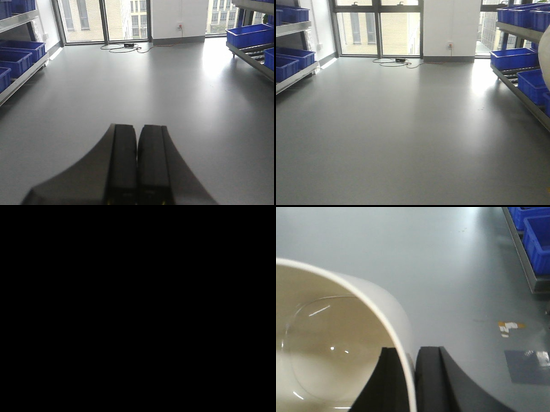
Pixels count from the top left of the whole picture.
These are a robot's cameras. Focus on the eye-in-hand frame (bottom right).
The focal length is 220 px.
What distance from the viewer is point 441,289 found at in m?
1.526

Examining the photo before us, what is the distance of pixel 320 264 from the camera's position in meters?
1.784

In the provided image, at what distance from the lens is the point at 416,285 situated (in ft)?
5.138

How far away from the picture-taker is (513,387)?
1.069 metres

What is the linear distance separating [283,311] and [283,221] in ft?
8.739

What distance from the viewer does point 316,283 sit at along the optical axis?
0.429ft

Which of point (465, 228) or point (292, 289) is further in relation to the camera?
point (465, 228)

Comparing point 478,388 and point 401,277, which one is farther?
point 401,277

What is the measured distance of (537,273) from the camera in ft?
3.709

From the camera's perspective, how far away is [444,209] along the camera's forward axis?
91.68 inches

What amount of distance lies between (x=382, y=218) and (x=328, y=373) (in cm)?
232.3

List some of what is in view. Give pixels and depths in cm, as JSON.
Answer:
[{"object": "white bin", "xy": [336, 337], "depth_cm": 17.0}]

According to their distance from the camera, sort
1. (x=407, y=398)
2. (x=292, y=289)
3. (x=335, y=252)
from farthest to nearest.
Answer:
(x=335, y=252), (x=292, y=289), (x=407, y=398)

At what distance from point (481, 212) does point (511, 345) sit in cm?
157.3

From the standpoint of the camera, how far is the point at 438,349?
0.111 metres

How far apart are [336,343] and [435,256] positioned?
1.687 meters

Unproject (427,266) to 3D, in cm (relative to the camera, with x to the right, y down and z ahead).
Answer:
(11.1, -33.2, 170.6)

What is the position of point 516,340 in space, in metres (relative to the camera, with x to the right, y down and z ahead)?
(0.559, 0.168, 1.230)
